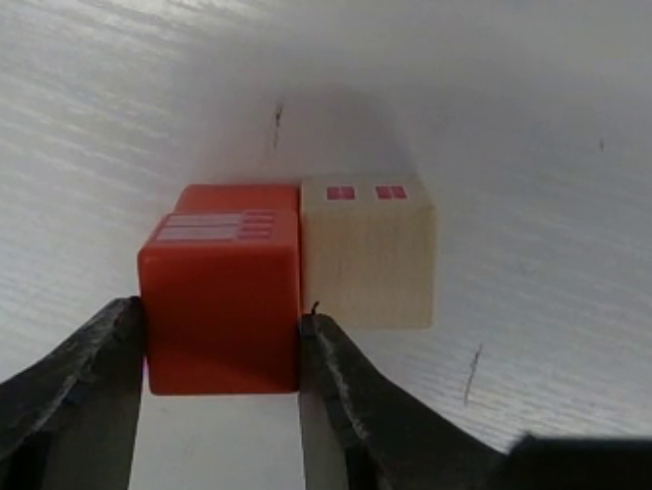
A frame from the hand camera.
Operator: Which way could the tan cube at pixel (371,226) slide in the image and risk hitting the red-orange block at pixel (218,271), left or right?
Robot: Left
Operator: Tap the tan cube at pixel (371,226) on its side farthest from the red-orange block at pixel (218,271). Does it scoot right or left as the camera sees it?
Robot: Left
